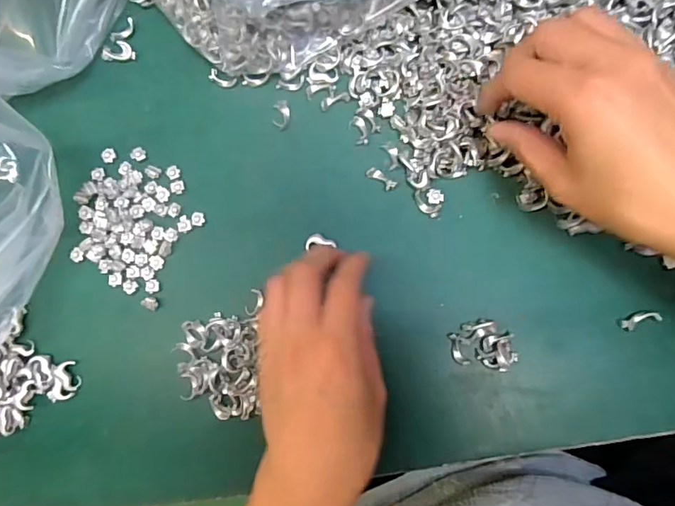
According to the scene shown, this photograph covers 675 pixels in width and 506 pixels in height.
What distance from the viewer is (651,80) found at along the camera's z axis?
21.0 centimetres

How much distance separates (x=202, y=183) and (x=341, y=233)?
0.099 meters

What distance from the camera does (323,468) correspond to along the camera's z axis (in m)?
0.224

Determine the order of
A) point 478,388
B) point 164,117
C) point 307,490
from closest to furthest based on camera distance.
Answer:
1. point 307,490
2. point 478,388
3. point 164,117

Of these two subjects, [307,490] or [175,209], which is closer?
[307,490]

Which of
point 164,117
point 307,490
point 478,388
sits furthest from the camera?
point 164,117

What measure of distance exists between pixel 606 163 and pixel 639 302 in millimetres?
124

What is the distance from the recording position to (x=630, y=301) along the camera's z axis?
0.298 m

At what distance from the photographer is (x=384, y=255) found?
1.023 feet

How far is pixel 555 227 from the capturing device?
305 mm

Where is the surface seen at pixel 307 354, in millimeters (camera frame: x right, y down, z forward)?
(-15, 49, 229)

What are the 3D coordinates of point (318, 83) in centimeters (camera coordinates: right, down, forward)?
(-1.4, -11.0, 32.2)

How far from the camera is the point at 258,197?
0.319 meters

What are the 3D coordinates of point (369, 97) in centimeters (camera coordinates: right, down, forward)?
(1.9, -10.0, 31.8)

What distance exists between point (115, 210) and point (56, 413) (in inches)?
5.65

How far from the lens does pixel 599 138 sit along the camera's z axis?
21.1 centimetres

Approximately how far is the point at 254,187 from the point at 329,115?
0.068 meters

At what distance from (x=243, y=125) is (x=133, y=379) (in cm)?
18.6

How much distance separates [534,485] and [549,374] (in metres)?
0.079

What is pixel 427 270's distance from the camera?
310 mm

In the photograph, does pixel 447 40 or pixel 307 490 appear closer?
pixel 307 490

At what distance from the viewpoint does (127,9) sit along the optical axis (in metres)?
0.331
